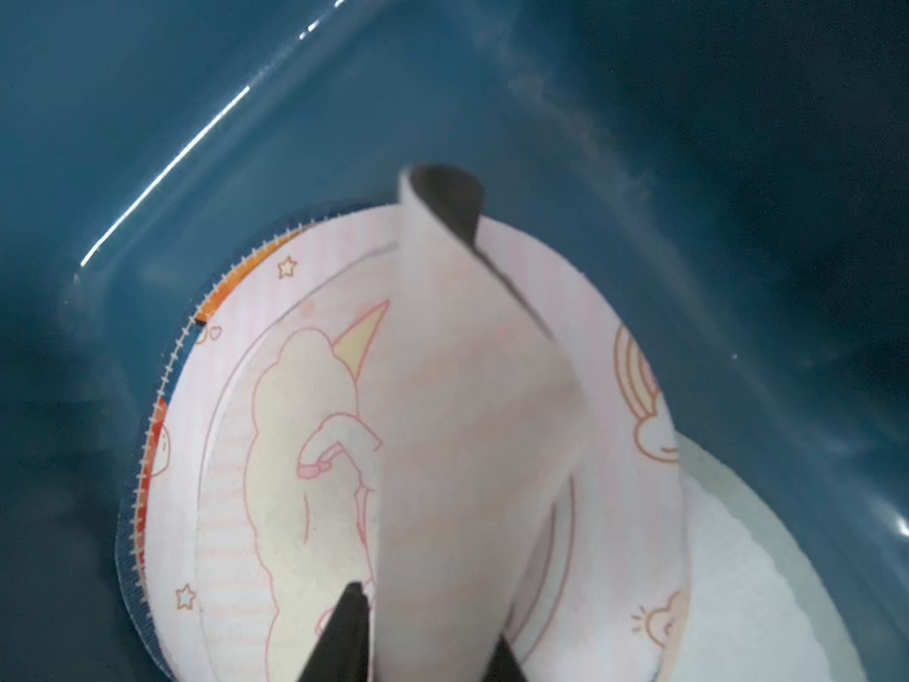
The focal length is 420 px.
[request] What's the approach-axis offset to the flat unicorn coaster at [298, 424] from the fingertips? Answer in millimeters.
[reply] 54 mm more.
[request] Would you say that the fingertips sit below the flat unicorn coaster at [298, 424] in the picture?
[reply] Yes.
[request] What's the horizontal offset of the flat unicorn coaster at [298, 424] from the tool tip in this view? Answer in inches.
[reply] My estimate is 1.5 in left.
